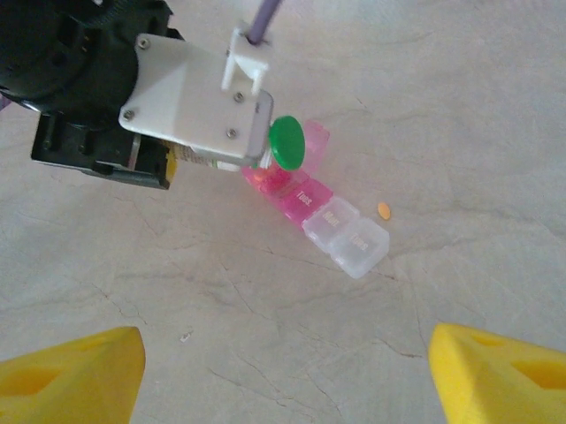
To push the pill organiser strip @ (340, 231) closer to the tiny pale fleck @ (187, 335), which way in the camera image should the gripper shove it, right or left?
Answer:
left
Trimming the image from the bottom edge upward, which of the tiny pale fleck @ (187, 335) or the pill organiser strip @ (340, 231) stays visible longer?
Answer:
the pill organiser strip
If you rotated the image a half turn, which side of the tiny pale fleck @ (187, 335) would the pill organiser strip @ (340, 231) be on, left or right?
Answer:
left
